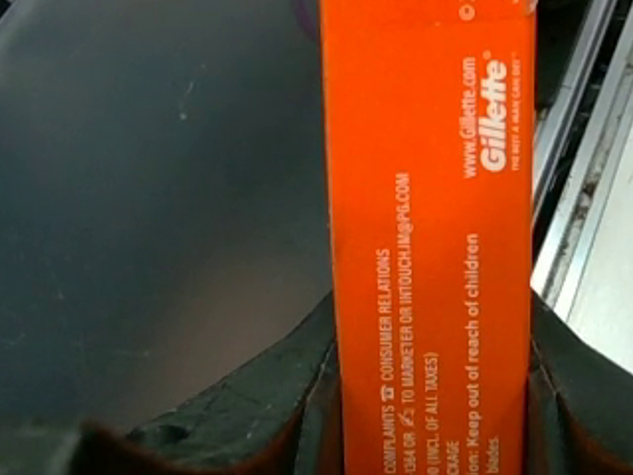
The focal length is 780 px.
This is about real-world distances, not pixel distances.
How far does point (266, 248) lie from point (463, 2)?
43.1cm

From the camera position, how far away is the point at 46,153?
0.618 metres

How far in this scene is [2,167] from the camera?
62.8 centimetres

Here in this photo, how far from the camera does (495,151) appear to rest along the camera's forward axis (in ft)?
0.282

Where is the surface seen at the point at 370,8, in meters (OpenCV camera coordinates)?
(0.006, -0.025, 0.083)

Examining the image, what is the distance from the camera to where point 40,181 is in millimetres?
607

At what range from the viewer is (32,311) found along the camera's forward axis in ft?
1.813

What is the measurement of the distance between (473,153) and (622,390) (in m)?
0.031

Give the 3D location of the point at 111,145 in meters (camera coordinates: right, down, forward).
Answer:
(-0.148, -0.068, 0.597)

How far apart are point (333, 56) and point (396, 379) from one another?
3.9 centimetres

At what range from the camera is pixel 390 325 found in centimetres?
9.4

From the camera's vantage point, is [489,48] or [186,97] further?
[186,97]

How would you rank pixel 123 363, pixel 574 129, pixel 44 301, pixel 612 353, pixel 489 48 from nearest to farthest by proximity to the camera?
pixel 489 48
pixel 612 353
pixel 574 129
pixel 123 363
pixel 44 301

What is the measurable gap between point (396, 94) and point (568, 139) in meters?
0.417

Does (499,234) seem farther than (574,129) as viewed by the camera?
No

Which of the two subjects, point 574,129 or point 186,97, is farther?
point 186,97

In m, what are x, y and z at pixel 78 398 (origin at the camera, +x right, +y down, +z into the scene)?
(-0.143, 0.097, 0.509)

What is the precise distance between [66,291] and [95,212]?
59 millimetres

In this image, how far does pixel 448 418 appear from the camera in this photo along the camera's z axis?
0.096 meters

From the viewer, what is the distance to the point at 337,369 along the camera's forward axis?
99 millimetres

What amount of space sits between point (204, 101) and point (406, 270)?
1.680ft

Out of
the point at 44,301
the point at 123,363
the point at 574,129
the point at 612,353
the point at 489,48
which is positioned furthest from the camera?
the point at 44,301

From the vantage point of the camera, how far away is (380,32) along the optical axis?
8.4cm
